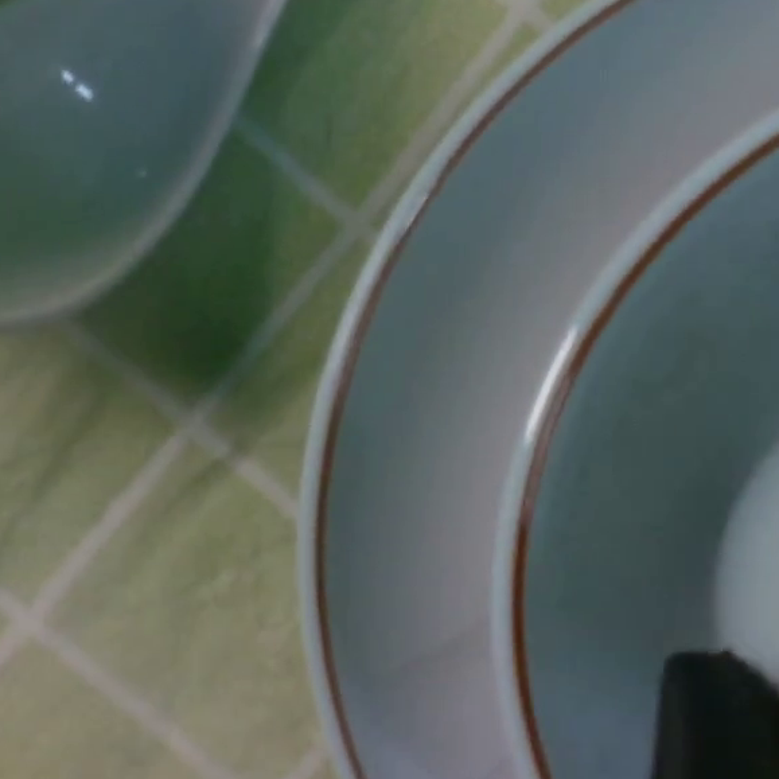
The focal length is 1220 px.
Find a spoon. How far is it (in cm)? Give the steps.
Pixel: (24, 159)
Opposite edges: (9, 2), (187, 198)
Size in pixels = sqrt((187 - 9)**2 + (198 - 2)**2) = 265 px
Physical size ~ 3.7 cm
Depth = focal length * physical size / size in pixels = 1220 * 3.7 / 265 = 17.0 cm
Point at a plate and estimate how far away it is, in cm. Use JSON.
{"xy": [772, 4], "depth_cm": 16.6}
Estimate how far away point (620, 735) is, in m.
0.14
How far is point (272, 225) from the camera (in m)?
0.18
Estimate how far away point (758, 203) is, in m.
0.14
